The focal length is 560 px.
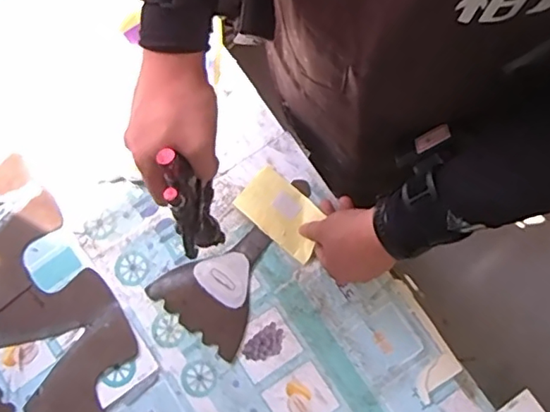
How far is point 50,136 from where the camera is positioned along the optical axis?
69.2 cm

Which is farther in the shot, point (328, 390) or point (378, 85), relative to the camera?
point (328, 390)

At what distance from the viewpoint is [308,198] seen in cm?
65.8

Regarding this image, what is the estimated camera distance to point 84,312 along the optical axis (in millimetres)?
649

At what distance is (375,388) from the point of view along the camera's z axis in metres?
0.616

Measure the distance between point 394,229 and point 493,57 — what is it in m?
0.187

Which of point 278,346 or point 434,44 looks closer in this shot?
point 434,44

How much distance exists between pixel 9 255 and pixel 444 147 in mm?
506

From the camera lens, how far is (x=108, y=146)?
688 millimetres

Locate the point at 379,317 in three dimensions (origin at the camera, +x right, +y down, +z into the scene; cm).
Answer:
(11.7, 12.4, 62.9)

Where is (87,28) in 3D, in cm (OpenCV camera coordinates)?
(-23.8, -22.5, 71.4)

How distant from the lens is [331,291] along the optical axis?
0.634m

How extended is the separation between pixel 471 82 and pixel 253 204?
13.00 inches

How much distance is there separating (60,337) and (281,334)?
0.254 metres

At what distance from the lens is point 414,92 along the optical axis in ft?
1.331

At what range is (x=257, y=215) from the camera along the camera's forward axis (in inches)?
25.68

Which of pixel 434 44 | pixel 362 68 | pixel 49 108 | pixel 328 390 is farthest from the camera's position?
pixel 49 108

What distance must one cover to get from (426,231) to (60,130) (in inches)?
18.40

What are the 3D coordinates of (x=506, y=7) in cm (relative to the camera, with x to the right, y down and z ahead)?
(12.0, -10.3, 29.1)

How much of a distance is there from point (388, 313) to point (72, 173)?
16.07 inches

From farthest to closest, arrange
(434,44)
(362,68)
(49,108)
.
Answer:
(49,108) → (362,68) → (434,44)

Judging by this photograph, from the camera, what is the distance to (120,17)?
2.333 ft

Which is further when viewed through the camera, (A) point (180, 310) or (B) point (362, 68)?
(A) point (180, 310)
